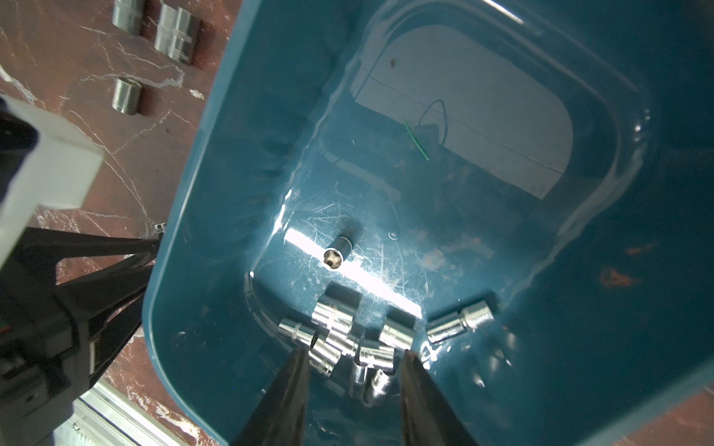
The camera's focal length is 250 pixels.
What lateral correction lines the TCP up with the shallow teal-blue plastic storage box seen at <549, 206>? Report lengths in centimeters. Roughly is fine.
Right by 10 cm.
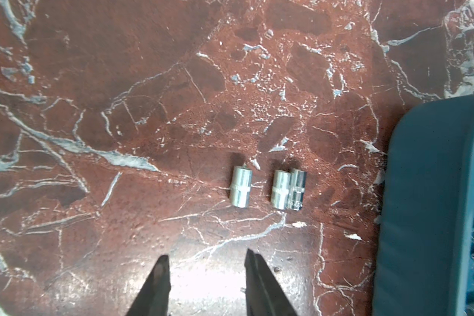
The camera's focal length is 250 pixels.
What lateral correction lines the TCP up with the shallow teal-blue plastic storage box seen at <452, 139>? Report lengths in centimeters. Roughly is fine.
Right by 15 cm.
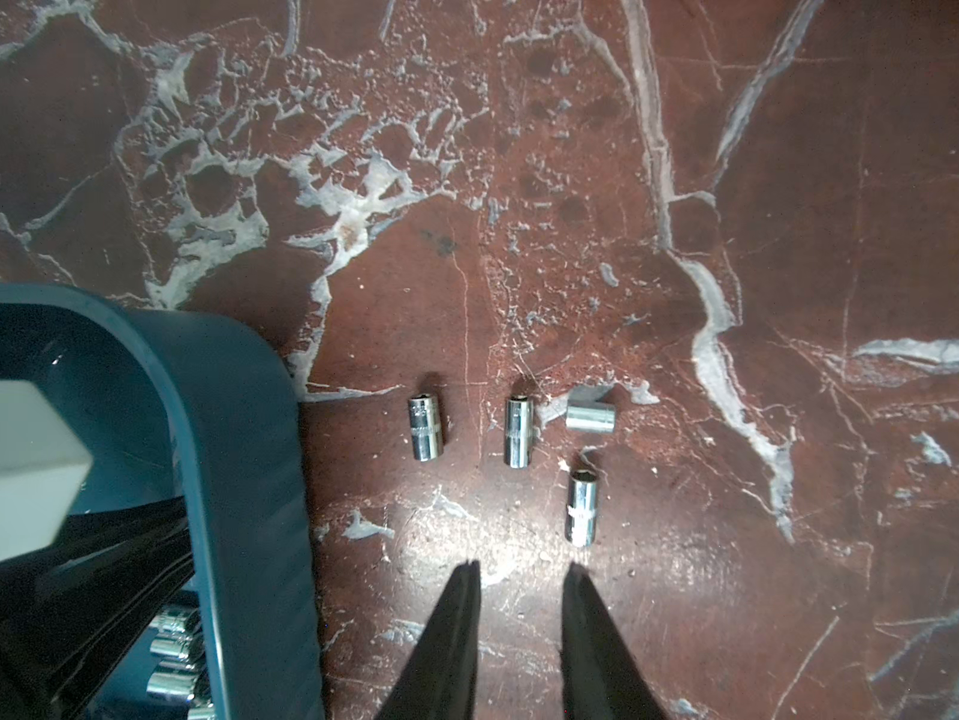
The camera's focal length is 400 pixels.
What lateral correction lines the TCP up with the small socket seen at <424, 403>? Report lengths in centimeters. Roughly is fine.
Left by 4 cm.
